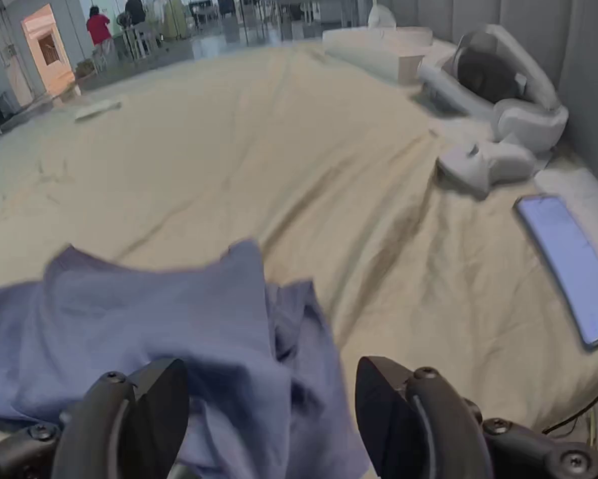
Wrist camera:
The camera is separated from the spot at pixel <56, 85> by 183.7 inches.
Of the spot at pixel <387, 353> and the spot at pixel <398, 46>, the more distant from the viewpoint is the spot at pixel <398, 46>.
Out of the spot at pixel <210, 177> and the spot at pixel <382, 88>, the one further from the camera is the spot at pixel <382, 88>.
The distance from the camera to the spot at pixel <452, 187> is 11.1 inches.
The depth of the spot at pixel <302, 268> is 8.8 inches.
